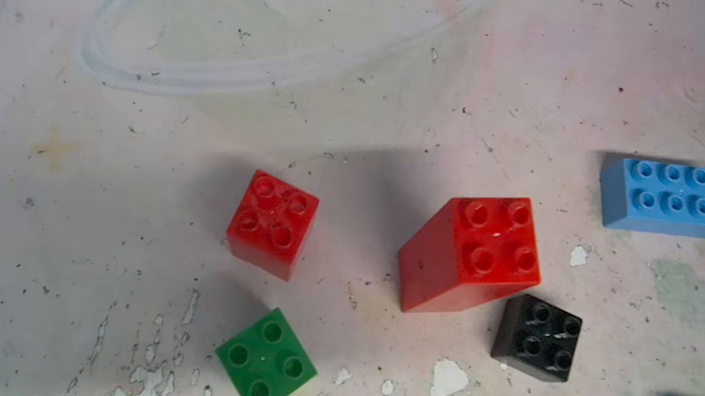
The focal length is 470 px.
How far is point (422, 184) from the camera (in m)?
0.26
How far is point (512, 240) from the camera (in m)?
0.17
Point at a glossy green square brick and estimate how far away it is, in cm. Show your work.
Position in the image: (266, 363)
Endpoints: (234, 385), (298, 341)
Apparent size = sqrt((298 - 234)^2 + (385 - 341)^2) = 78 px
Physical size ≈ 3.1 cm
Distance from the camera = focal length * physical size / apparent size = 470 * 3.1 / 78 = 18.7 cm
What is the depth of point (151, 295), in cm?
23.3
